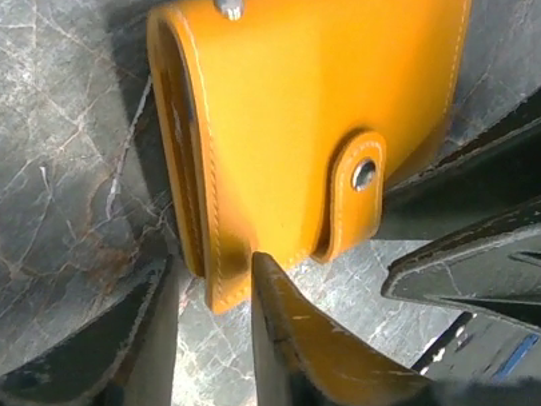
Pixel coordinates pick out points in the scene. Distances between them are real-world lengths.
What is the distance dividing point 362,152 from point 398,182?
3.1cm

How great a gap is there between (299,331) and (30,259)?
0.07 metres

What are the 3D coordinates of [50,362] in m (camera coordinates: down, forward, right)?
(0.023, 0.080, -0.032)

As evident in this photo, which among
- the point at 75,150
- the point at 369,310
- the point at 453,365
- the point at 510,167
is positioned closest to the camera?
the point at 75,150

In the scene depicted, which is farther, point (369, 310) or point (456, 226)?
point (369, 310)

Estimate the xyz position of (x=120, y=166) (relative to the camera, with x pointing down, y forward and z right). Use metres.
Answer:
(-0.009, 0.133, -0.035)

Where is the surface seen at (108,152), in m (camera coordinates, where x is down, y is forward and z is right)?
(-0.012, 0.131, -0.037)

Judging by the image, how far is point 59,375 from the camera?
74 millimetres

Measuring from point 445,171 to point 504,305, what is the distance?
43 mm

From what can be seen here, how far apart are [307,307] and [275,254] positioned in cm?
5.0

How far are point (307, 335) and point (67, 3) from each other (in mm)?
81

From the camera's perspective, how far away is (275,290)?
0.12 metres

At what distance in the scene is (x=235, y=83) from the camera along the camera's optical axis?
0.12 meters

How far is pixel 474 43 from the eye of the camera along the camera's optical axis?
222 mm

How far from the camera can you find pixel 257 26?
4.92 inches

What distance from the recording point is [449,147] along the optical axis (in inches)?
8.99

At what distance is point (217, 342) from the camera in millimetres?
172

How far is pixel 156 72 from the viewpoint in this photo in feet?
0.41

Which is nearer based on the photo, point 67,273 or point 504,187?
point 67,273

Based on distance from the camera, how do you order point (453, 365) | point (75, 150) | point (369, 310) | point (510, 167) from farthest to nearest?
point (453, 365)
point (369, 310)
point (510, 167)
point (75, 150)

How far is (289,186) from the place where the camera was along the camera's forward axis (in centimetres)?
15.0

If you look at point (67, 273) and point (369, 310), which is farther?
point (369, 310)

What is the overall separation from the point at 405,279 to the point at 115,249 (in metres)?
0.08
